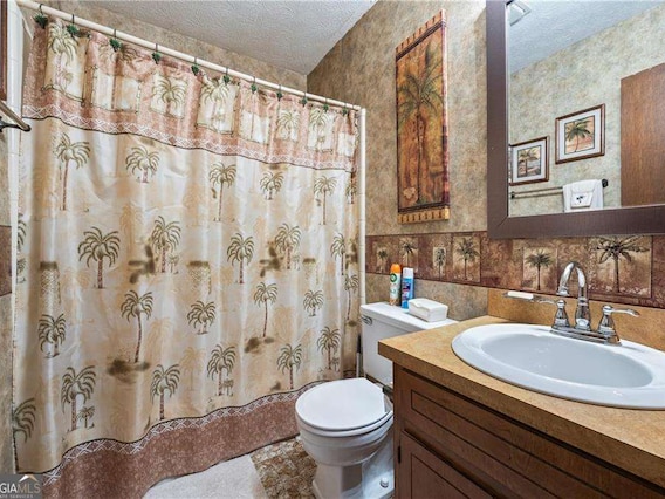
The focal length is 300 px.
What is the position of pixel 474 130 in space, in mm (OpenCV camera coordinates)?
(587, -488, 1196)

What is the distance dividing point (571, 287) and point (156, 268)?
1622 mm

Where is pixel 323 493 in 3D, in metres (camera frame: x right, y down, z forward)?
(-0.03, 1.01, 1.22)

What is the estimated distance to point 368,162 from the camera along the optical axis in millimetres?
1835

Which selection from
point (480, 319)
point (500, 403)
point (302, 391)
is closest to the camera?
point (500, 403)

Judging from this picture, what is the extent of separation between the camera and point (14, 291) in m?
1.14

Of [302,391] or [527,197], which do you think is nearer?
[527,197]

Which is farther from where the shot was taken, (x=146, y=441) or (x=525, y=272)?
(x=146, y=441)

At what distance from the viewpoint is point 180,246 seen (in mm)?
1416

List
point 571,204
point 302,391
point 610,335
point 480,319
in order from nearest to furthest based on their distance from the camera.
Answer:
point 610,335
point 571,204
point 480,319
point 302,391

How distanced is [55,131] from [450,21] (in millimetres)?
1683

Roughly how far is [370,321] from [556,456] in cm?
100

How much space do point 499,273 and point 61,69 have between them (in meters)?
1.87

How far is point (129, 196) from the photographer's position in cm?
131

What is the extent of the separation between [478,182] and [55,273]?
1723 millimetres

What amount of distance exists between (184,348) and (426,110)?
5.31 ft

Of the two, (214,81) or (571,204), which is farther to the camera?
(214,81)

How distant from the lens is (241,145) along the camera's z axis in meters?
1.52

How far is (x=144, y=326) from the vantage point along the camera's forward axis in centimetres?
134

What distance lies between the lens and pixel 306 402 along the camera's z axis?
4.05 ft

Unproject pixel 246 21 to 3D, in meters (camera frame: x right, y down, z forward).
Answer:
(-0.52, -1.38, 1.80)

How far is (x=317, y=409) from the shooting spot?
1.19 meters

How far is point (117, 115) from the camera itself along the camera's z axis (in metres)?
1.29
